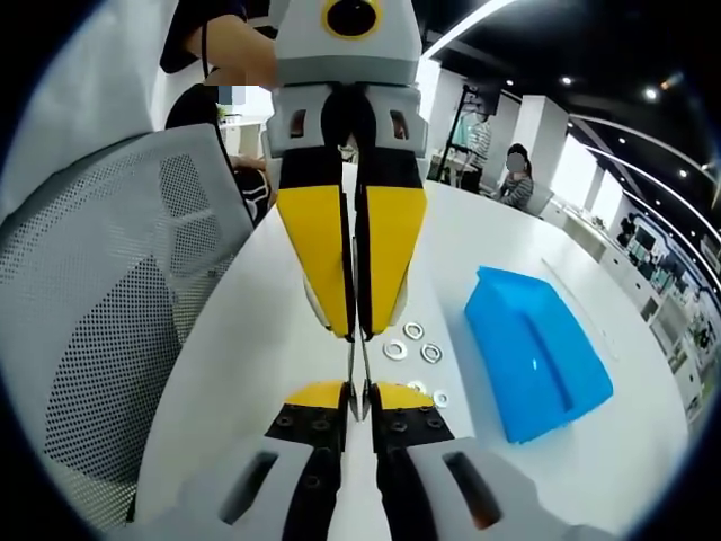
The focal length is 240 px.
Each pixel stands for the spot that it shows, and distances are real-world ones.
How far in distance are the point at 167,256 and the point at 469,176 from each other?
2601mm

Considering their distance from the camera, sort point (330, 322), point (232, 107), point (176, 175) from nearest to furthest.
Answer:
point (330, 322) → point (176, 175) → point (232, 107)

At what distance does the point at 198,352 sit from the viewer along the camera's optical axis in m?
0.141

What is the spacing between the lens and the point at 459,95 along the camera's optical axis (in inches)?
126.30

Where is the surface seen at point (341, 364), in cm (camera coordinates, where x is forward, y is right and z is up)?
(16.5, -1.4, -6.5)

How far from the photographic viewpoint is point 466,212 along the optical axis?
1.813 feet

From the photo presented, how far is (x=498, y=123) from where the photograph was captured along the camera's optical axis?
10.945 feet

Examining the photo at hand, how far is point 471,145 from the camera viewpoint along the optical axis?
5.563ft

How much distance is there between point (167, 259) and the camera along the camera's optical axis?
0.601ft

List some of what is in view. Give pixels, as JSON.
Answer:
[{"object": "mesh chair", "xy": [125, 293]}, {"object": "thin tweezers", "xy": [355, 378]}]

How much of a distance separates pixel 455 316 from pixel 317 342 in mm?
143

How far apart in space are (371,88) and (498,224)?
57.0 cm

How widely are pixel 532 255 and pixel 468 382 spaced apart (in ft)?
1.383

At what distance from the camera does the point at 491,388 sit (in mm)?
164

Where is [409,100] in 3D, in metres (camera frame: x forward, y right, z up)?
(0.098, 0.025, 0.091)

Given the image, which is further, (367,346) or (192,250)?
(192,250)

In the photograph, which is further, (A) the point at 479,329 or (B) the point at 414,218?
(A) the point at 479,329

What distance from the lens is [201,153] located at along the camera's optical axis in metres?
0.204
